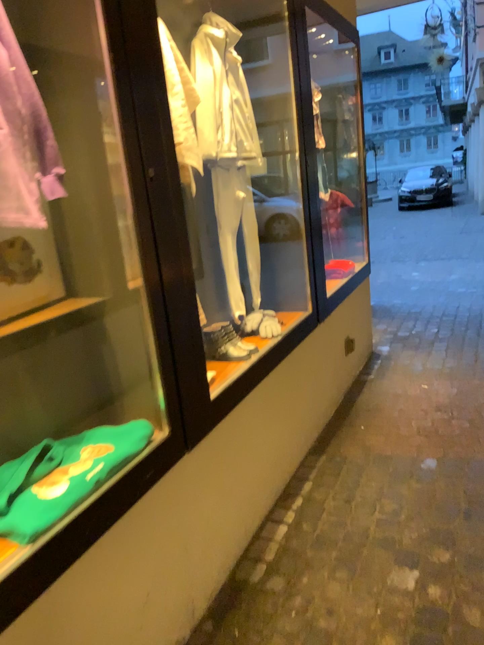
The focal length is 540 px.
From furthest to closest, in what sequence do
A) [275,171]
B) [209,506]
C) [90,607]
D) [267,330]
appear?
1. [275,171]
2. [267,330]
3. [209,506]
4. [90,607]

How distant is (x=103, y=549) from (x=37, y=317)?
0.60 m

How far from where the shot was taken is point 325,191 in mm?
3752

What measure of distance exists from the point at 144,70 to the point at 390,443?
2.04 meters

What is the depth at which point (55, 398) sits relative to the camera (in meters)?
1.49

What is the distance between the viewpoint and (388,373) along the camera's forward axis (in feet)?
11.9

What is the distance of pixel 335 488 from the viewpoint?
230 cm

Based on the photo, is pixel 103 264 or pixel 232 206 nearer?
pixel 103 264

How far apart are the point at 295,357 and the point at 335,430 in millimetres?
657

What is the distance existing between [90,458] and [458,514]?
1.45 meters

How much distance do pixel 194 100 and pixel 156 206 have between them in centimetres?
77

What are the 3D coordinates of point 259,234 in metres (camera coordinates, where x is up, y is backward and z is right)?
(0.40, -2.63, 0.09)

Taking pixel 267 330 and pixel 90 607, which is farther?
pixel 267 330

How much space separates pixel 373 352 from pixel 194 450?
2592 mm

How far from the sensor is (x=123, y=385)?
162cm

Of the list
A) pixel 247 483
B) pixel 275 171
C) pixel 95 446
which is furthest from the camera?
pixel 275 171

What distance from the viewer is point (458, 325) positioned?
14.4 feet

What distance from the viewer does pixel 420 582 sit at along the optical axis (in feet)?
5.68

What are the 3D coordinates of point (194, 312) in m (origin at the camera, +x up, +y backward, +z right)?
(0.01, -1.62, -0.14)

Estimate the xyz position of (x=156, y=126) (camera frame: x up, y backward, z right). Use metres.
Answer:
(0.50, -1.43, -0.22)

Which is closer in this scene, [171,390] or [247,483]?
[171,390]

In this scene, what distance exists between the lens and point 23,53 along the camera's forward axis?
1362 mm

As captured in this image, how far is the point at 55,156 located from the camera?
1360 millimetres
